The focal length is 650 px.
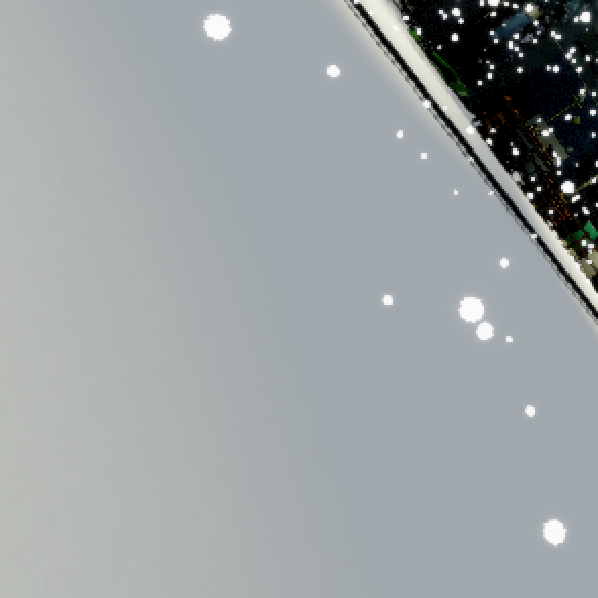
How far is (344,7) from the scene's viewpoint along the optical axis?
15.6 m

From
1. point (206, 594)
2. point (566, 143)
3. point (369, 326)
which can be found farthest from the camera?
point (566, 143)

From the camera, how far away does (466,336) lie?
309 inches

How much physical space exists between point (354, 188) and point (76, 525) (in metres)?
5.56

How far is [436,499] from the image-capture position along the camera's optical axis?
16.0 feet

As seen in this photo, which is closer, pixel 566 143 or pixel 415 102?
pixel 415 102

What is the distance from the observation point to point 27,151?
11.5 ft

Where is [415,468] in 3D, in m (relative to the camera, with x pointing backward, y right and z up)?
(-4.90, 0.89, -1.21)

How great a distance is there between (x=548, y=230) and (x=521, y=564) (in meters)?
20.5

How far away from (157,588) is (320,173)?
4842 millimetres

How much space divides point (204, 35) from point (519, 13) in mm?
32813

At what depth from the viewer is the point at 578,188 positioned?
3051 centimetres

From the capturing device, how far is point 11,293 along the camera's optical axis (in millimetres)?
2959

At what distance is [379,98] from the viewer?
12.2 metres

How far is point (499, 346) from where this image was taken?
29.0 ft

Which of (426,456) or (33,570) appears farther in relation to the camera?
(426,456)

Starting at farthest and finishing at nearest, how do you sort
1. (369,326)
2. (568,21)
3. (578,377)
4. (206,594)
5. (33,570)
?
(568,21) > (578,377) > (369,326) > (206,594) > (33,570)

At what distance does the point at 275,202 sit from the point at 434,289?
3054mm

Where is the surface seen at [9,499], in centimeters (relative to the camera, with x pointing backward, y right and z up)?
(-250, -92, -63)

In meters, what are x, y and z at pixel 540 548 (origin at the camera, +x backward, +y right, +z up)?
(-5.96, 2.21, -2.22)

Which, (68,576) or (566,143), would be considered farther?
(566,143)

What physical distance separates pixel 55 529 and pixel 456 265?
25.5ft

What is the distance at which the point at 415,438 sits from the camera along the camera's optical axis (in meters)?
5.19
